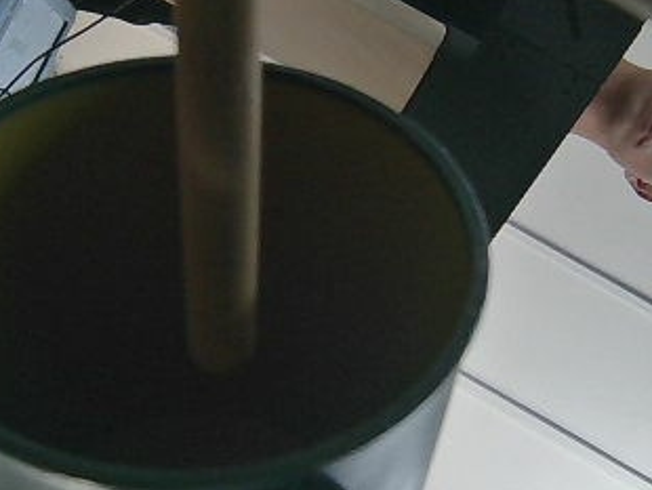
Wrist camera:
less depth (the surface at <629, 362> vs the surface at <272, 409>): the surface at <272, 409>
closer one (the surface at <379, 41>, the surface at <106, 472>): the surface at <106, 472>
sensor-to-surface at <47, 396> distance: 17.0 centimeters
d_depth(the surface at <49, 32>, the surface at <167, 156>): 85.4 centimeters
